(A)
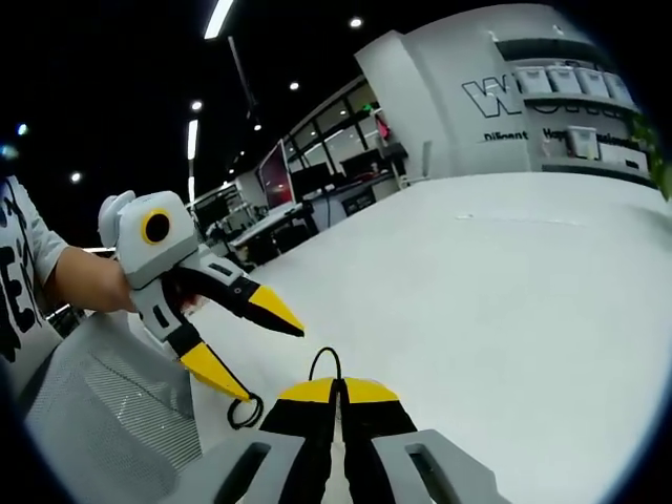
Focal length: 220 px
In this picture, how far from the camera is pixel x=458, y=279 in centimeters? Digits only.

25.0

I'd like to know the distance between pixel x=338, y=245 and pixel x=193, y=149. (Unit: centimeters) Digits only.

383.8

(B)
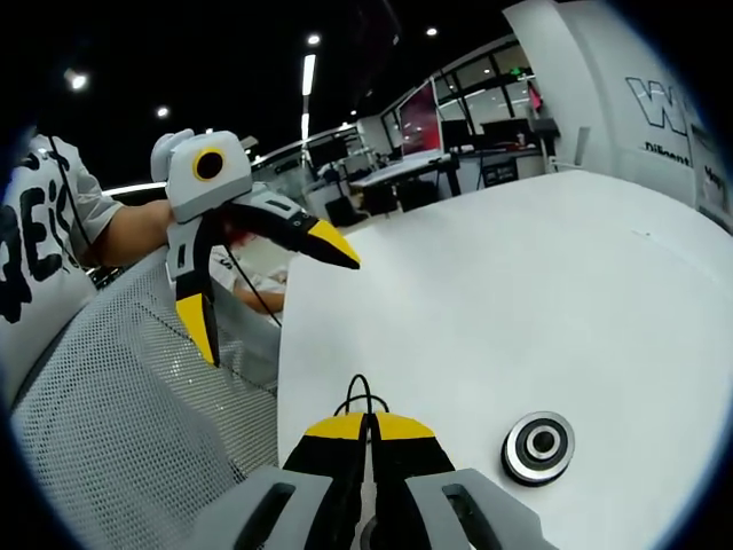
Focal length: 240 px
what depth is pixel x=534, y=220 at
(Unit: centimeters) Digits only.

34.5

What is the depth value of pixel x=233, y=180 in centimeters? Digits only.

16.6

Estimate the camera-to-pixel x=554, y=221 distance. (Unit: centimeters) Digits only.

32.0

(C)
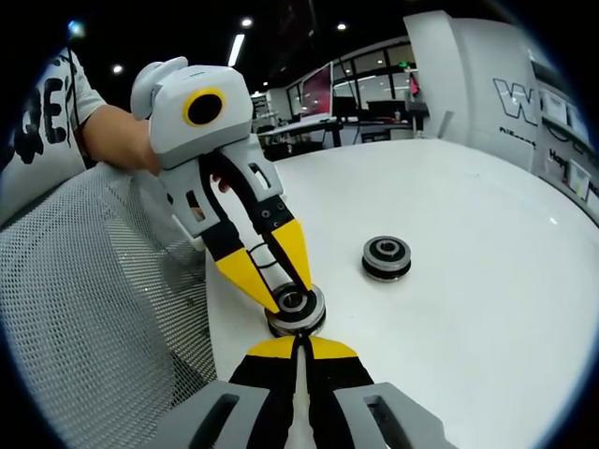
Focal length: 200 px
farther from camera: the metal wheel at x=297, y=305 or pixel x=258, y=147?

pixel x=258, y=147

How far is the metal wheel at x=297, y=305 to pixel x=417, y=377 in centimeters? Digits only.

9.3

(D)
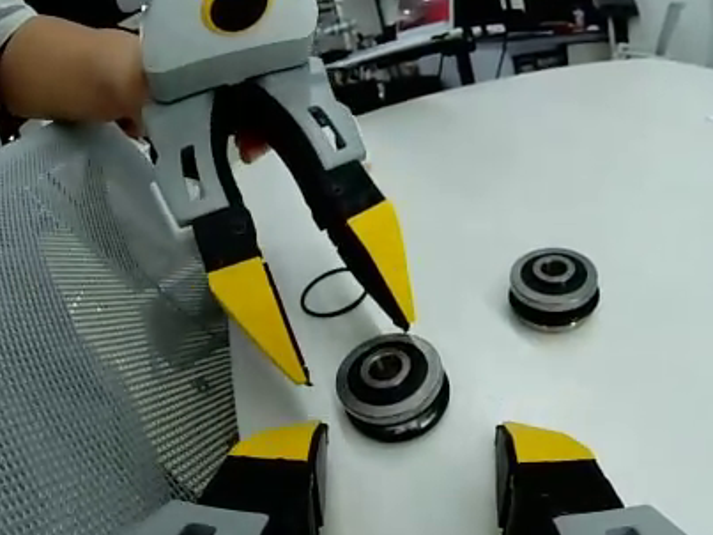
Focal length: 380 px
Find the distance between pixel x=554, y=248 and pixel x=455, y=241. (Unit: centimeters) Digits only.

7.2

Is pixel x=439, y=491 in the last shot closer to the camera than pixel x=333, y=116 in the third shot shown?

yes

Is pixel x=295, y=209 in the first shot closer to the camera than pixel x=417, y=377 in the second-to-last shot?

no

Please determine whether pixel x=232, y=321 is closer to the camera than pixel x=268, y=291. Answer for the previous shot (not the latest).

no

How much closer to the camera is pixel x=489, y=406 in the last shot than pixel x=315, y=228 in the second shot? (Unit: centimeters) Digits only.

4.6

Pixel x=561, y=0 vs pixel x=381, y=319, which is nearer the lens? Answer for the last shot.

pixel x=381, y=319

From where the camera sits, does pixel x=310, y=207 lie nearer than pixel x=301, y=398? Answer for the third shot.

no

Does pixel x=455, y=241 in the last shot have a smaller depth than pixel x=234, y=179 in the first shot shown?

yes

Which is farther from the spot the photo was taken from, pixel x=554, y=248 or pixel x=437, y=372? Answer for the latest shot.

pixel x=554, y=248

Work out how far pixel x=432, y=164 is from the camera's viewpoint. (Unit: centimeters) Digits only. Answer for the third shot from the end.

56.4

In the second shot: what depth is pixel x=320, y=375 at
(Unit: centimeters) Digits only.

20.6

